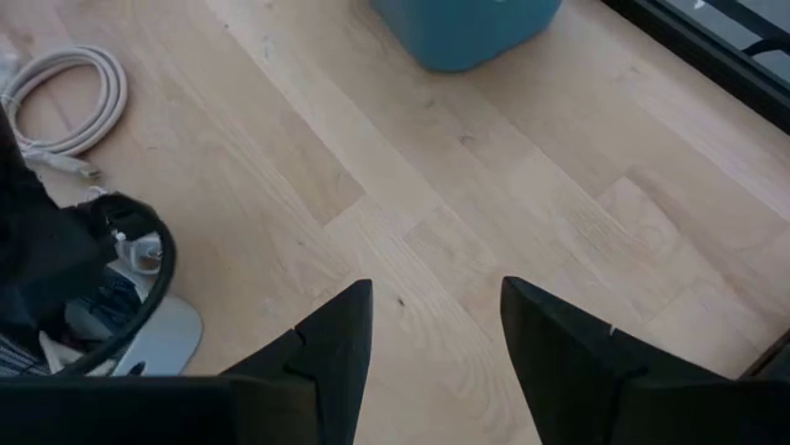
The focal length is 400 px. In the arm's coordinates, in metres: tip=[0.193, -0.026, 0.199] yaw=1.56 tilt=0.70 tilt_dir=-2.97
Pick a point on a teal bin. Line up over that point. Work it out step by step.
Teal bin: at (453, 32)
Spot straight below the gripper: (451, 337)
Error right in the image ≈ 0.011 m
Error up in the image ≈ 0.233 m
Image right, in the arm's axes = (cos(yaw), sin(yaw)) = (cos(1.56), sin(1.56)) = (0.011, 1.000)
Image up, in the arm's axes = (-sin(yaw), cos(yaw)) = (-1.000, 0.011)
Move = error right · image right + error up · image up = 0.011 · (0.011, 1.000) + 0.233 · (-1.000, 0.011) = (-0.233, 0.014) m
New position = tip + move = (0.193, -0.026) + (-0.233, 0.014) = (-0.040, -0.012) m
Length of the move = √((-0.233)² + 0.014²) = 0.233 m
Lined up already (within 0.02 m)? 0.233 ≥ 0.02, so no
